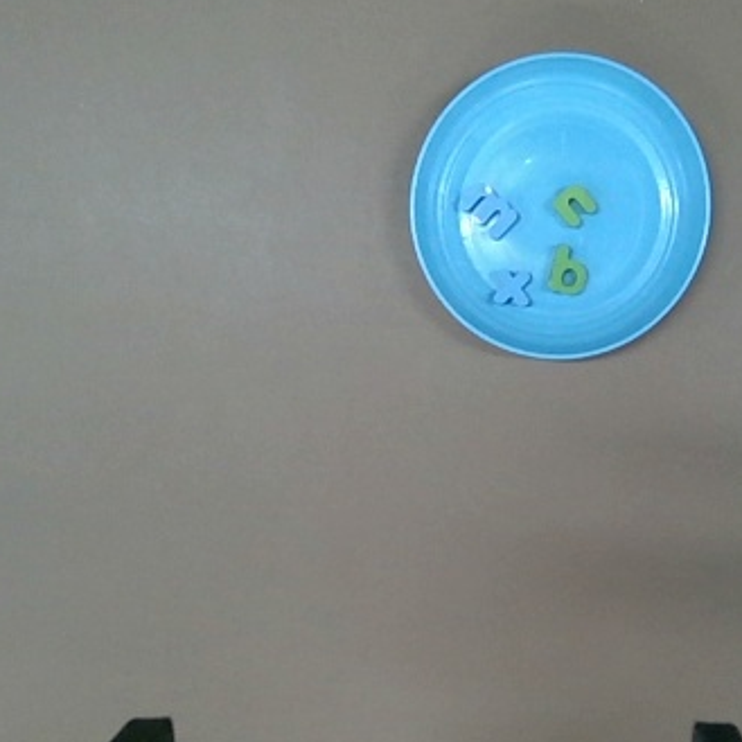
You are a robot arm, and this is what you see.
From the lens, the blue plate is about 59.8 cm away.
The estimated width of the blue plate is 19.9 cm.
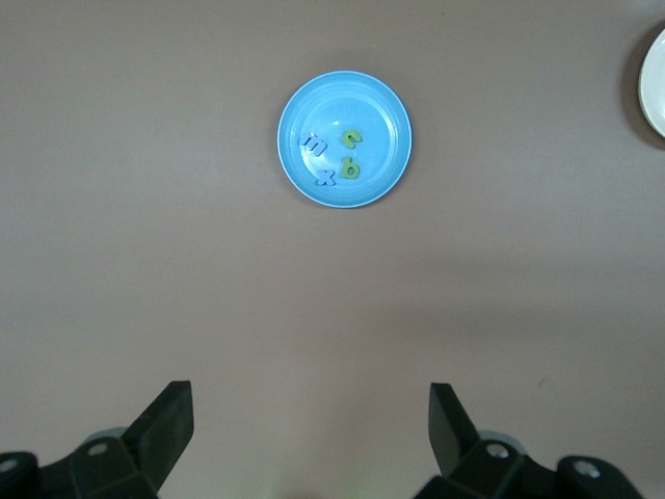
From the lens, the blue plate is about 61.4 cm away.
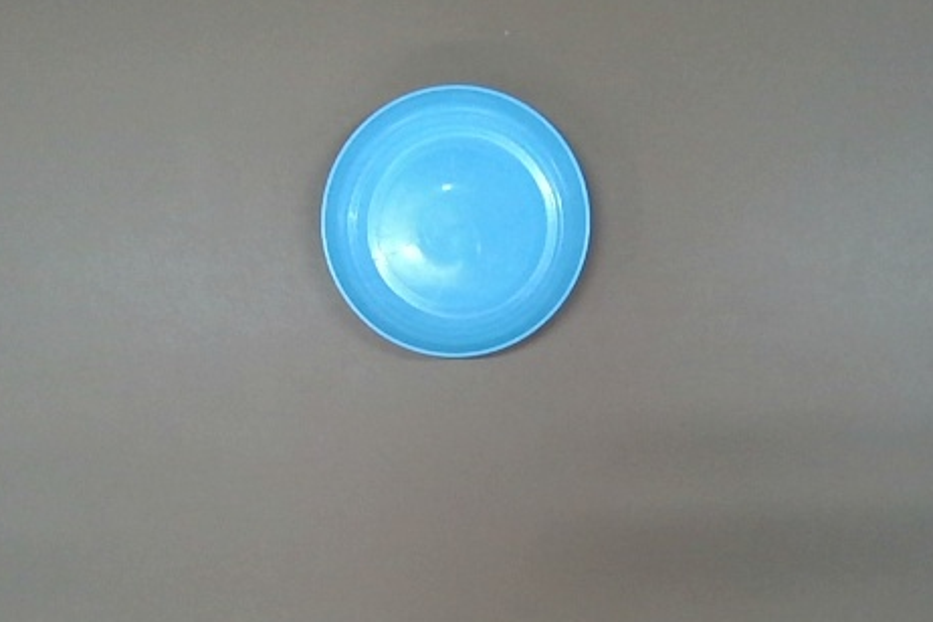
From the lens, the blue plate is about 59.8 cm away.
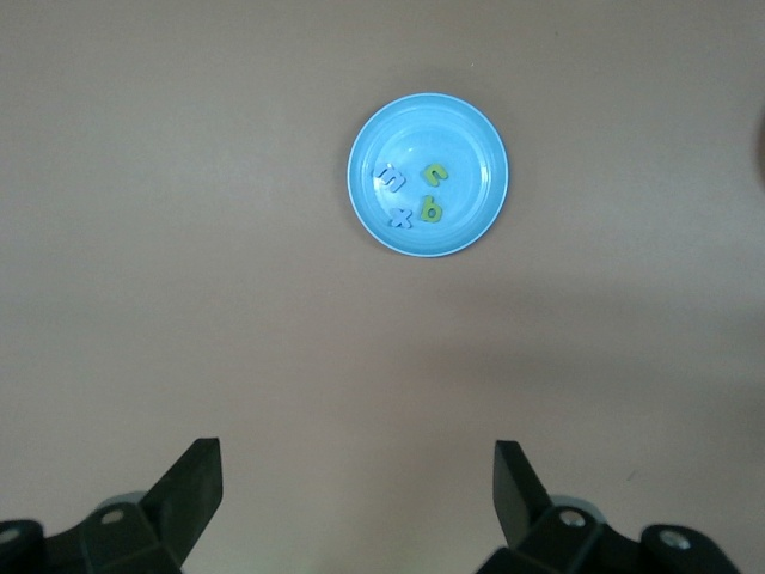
From the lens, the blue plate is about 59.3 cm away.
